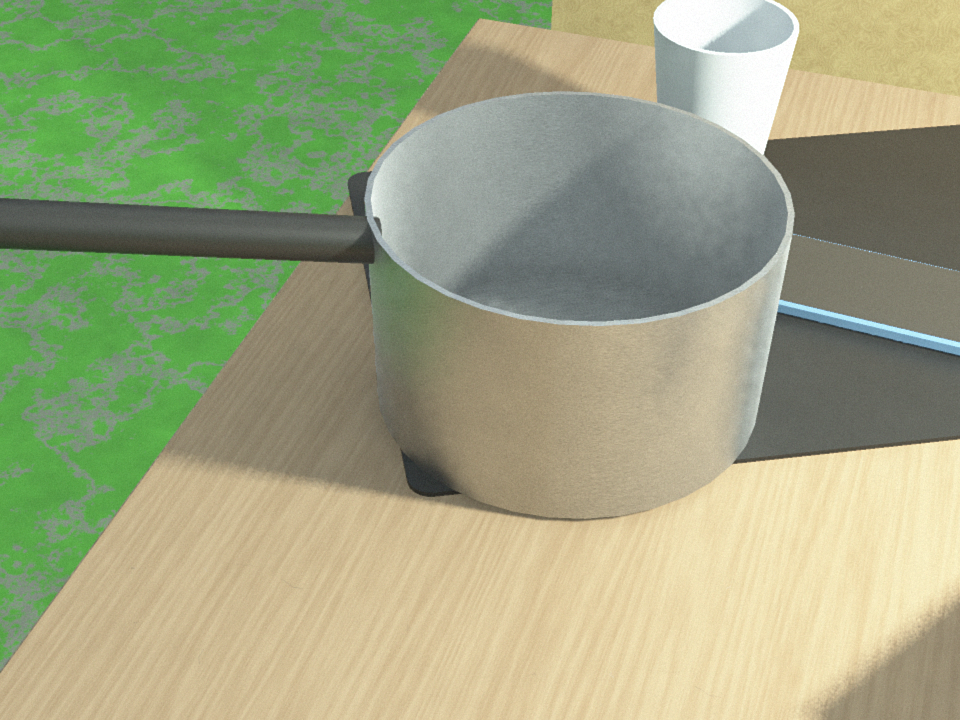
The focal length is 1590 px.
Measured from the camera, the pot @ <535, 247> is 873 mm away.
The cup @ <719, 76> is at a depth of 888 mm.
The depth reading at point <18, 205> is 679 mm.
